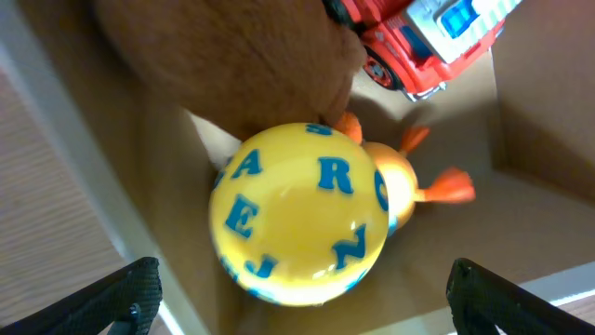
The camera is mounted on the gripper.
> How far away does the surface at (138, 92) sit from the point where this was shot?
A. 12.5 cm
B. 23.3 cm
A
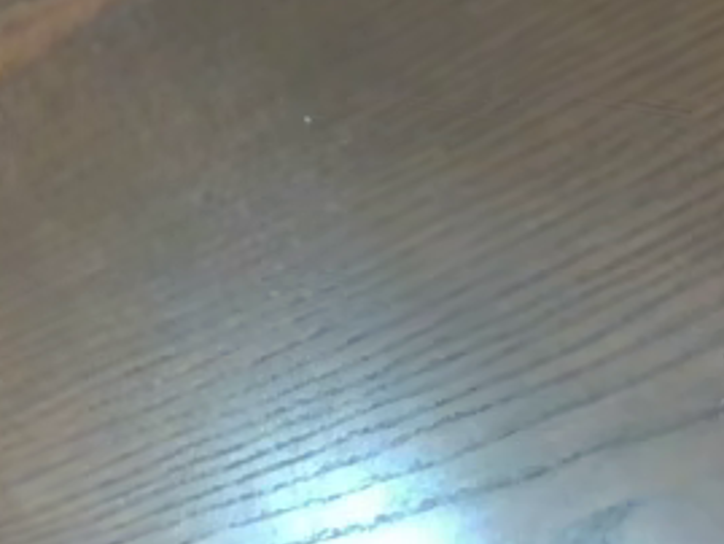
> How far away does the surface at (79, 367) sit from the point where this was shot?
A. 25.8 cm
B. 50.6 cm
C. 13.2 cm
A
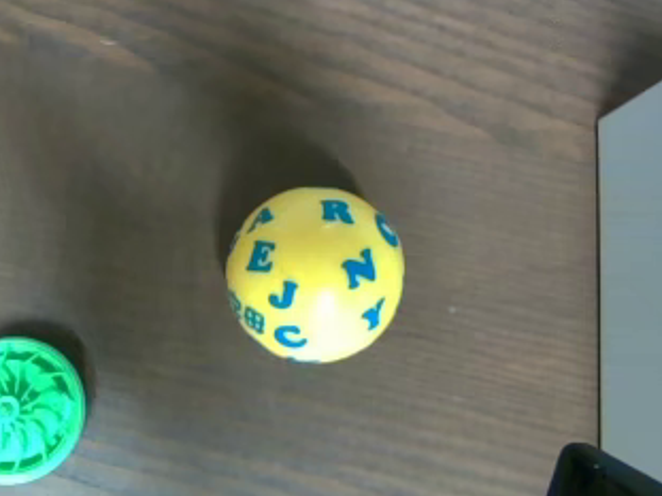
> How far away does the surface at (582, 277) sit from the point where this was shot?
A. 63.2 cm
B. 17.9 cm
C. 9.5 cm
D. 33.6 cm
D
